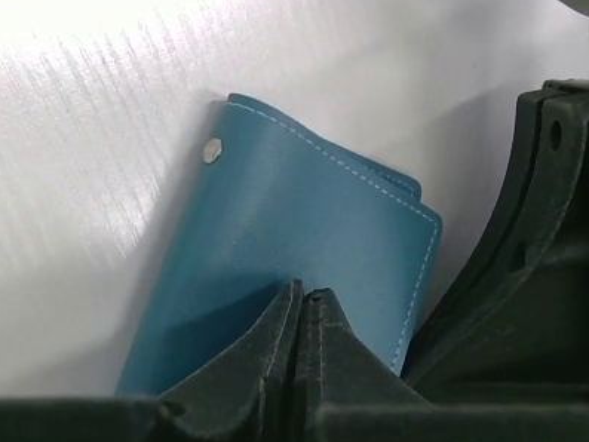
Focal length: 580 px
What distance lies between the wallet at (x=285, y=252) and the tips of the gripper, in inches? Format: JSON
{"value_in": 0.6}

